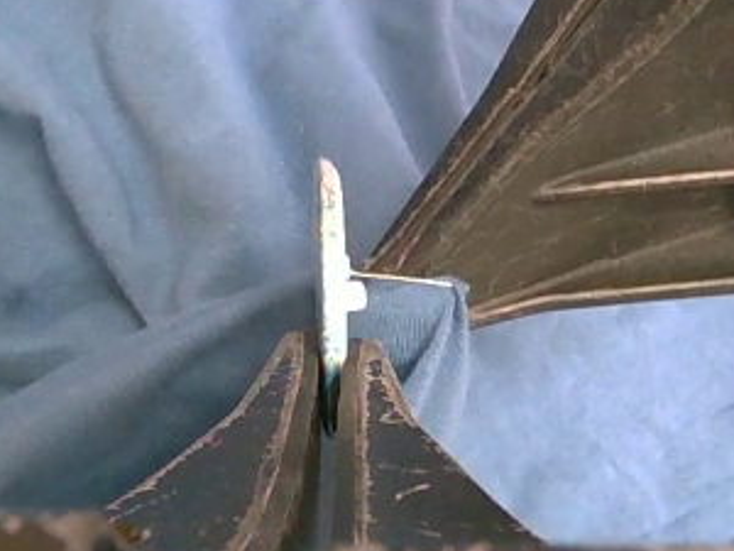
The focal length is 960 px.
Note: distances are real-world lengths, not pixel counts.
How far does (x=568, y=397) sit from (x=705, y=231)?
5.56 inches

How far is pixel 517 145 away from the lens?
0.16m

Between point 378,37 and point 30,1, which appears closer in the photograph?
point 30,1

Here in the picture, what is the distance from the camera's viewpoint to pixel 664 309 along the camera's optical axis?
0.35m

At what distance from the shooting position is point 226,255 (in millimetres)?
214

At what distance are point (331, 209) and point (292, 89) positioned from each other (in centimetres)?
14.0

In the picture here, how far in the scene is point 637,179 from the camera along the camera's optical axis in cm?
16.4

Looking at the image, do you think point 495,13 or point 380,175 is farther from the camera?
point 495,13

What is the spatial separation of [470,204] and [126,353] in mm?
77

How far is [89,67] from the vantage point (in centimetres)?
22.4

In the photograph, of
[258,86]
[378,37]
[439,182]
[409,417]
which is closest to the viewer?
[409,417]

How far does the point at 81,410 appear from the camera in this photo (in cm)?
18.5

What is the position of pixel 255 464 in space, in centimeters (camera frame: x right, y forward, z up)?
(-1.1, 9.5, -1.8)

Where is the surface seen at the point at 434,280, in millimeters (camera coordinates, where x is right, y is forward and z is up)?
(11, 163, -1)

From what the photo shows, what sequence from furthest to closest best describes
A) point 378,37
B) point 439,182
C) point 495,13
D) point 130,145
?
point 495,13 → point 378,37 → point 130,145 → point 439,182

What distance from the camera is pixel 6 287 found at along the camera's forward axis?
8.21 inches

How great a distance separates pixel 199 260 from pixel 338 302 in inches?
3.41

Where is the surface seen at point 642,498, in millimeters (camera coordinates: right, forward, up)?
(92, 319, -74)

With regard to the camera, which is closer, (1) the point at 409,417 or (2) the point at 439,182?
(1) the point at 409,417

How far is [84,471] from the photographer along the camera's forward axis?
0.612ft

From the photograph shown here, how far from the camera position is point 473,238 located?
0.16 metres

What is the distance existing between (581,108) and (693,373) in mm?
227

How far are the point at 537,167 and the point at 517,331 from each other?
0.15 m
